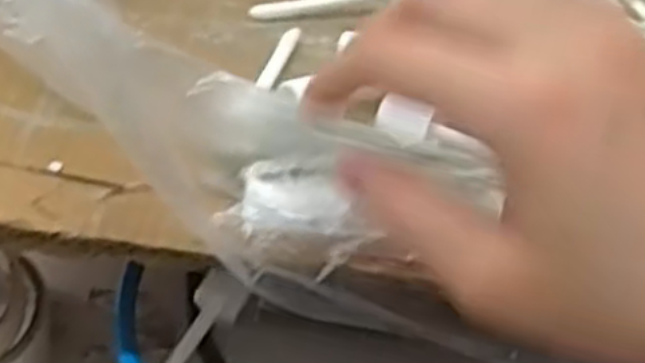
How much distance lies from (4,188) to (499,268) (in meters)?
0.182

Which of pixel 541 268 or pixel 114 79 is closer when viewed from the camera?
pixel 541 268

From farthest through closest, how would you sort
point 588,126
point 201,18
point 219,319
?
point 201,18
point 219,319
point 588,126

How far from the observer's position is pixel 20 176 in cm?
33.6

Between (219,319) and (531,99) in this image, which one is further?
(219,319)

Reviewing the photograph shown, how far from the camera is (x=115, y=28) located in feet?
0.938

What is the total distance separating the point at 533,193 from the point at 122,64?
13.0 cm

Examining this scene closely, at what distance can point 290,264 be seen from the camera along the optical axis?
315 millimetres

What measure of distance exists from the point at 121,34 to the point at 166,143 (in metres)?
0.038

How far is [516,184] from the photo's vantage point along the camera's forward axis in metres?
0.229

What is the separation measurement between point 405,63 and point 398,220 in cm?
4.3

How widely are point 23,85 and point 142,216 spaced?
0.088m

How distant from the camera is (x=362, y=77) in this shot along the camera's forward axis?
250mm

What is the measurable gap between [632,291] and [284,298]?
0.131 meters

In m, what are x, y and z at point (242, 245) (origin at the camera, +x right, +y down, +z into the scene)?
(-0.026, 0.021, 0.314)

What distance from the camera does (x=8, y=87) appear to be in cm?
37.1

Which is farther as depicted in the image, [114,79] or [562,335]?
[114,79]

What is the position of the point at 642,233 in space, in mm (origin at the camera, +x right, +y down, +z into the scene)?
(68, 11, 219)

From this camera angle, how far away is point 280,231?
316 millimetres

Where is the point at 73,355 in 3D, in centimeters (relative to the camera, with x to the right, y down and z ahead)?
(-11.9, 8.4, 45.6)

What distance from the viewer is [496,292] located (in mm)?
234

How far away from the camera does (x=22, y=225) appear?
12.66 inches

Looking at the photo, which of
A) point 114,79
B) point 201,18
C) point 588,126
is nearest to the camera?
point 588,126
